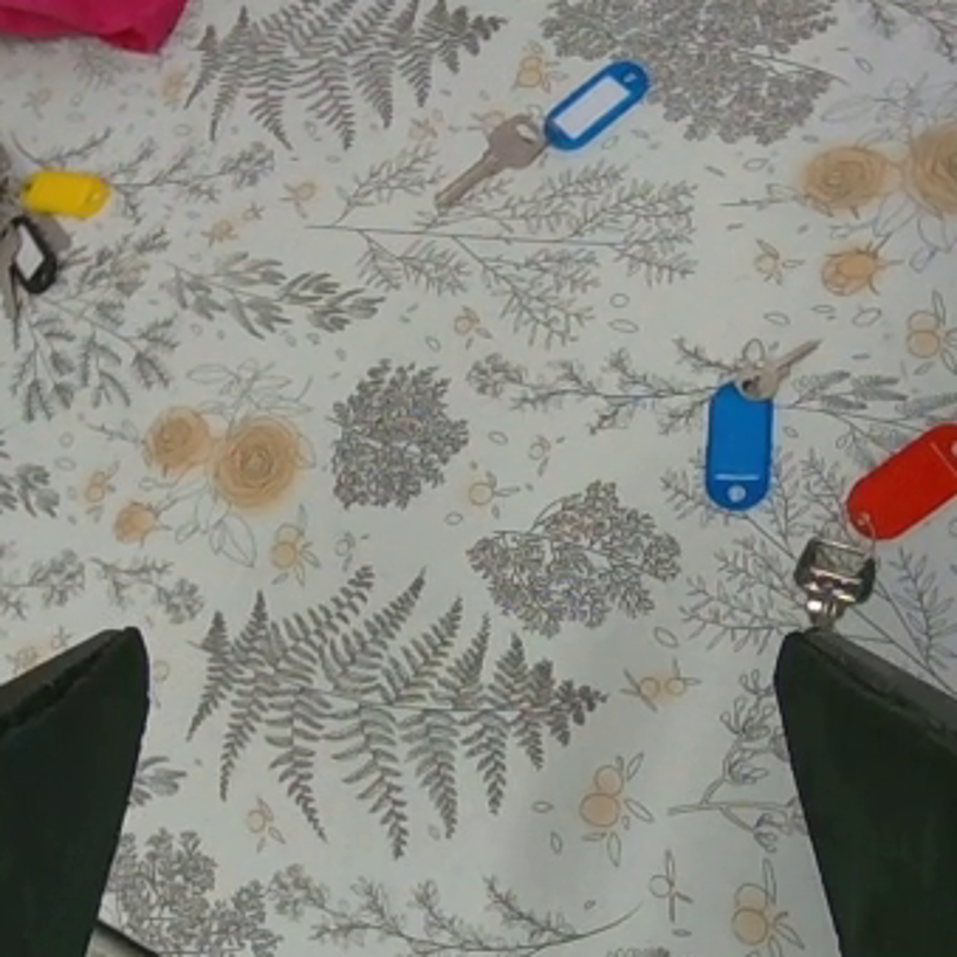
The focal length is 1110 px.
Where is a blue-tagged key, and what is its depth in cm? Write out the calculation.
Location: (608, 97)
Edge pixels: (550, 143), (641, 67)
Size in pixels = √((641 - 550)² + (143 - 67)²) = 119 px
Physical size ≈ 4.9 cm
Depth = focal length × physical size / size in pixels = 1110 × 4.9 / 119 = 45.7 cm
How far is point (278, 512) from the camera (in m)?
0.44
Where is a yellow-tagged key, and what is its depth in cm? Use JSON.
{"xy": [55, 190], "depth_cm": 53.0}
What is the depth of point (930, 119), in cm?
40.6
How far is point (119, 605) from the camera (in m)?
0.45
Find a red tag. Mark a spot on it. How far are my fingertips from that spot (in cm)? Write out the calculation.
Where the fingertips would meet: pixel (465, 650), depth ≈ 14.9 cm
Red tag: pixel (941, 464), depth ≈ 35.9 cm
Ahead = object depth - fingertip depth = 35.9 - 14.9 = 21.0 cm
Right of the fingertips ≈ 15.4 cm
Down from the fingertips ≈ -3.4 cm
Total distance = √(ahead² + right² + down²) = √(21.0² + 15.4² + (-3.4)²) = 26.3 cm
